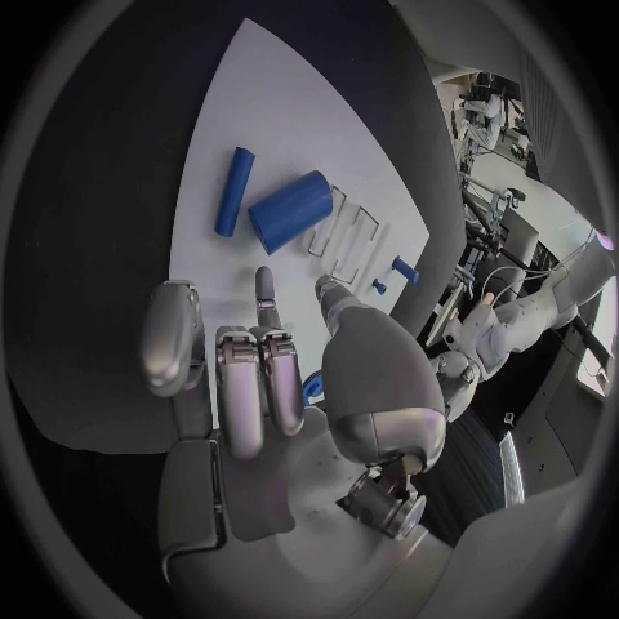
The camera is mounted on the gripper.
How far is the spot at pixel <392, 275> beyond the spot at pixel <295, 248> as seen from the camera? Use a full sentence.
The spot at pixel <392, 275> sits deeper in the scene than the spot at pixel <295, 248>, by 10.7cm.
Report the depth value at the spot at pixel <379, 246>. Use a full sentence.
The camera sees the spot at pixel <379, 246> at a depth of 21.8cm.
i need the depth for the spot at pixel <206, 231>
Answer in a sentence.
The distance between the camera and the spot at pixel <206, 231> comes out to 11.6cm.
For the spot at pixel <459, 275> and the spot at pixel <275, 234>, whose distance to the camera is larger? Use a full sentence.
Comparing the spot at pixel <459, 275> with the spot at pixel <275, 234>, the object at greater depth is the spot at pixel <459, 275>.
